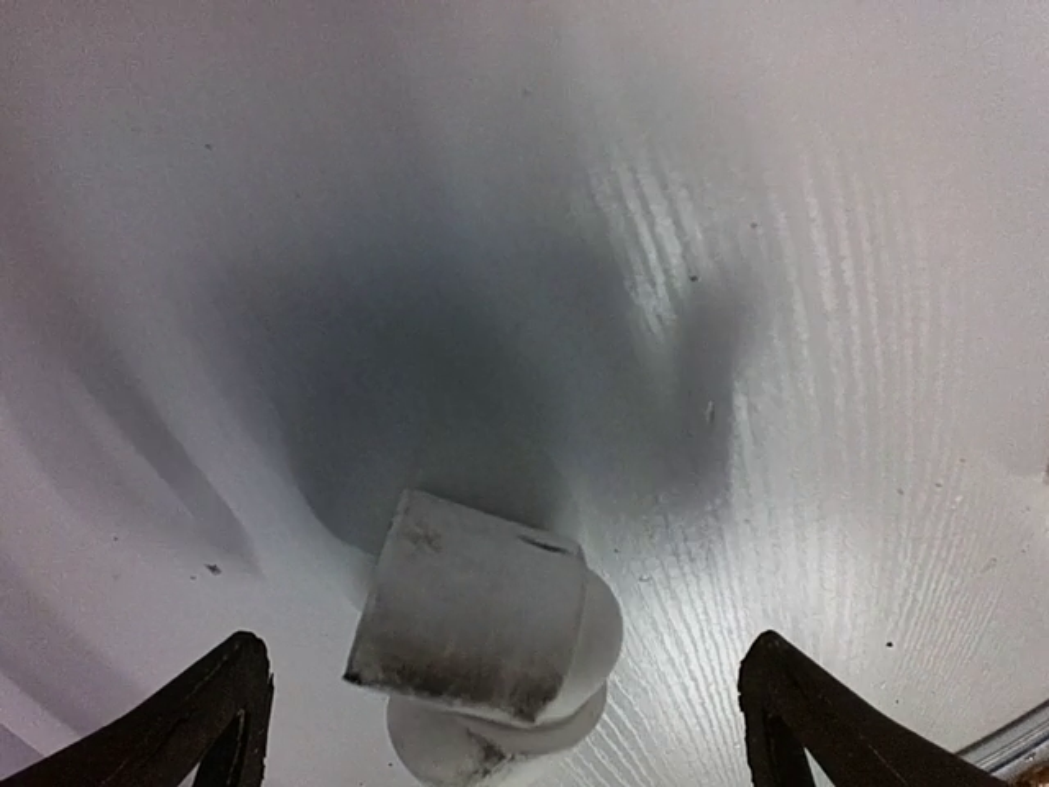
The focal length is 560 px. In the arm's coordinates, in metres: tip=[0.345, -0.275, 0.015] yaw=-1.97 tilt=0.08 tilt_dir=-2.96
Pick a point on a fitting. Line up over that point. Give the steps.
Fitting: at (484, 648)
Going straight down, the gripper lands at: (511, 666)
Offset right in the image ≈ -0.005 m
Offset up in the image ≈ 0.024 m
Image right, in the arm's axes = (cos(yaw), sin(yaw)) = (cos(-1.97), sin(-1.97)) = (-0.389, -0.921)
Image up, in the arm's axes = (-sin(yaw), cos(yaw)) = (0.921, -0.389)
Move = offset right × image right + offset up × image up = -0.005 × (-0.389, -0.921) + 0.024 × (0.921, -0.389) = (0.024, -0.005) m
Goal = tip + move = (0.345, -0.275) + (0.024, -0.005) = (0.369, -0.280) m
Distance to move = √(0.024² + (-0.005)²) = 0.025 m
Lined up already (within 0.02 m)? 0.025 ≥ 0.02, so no
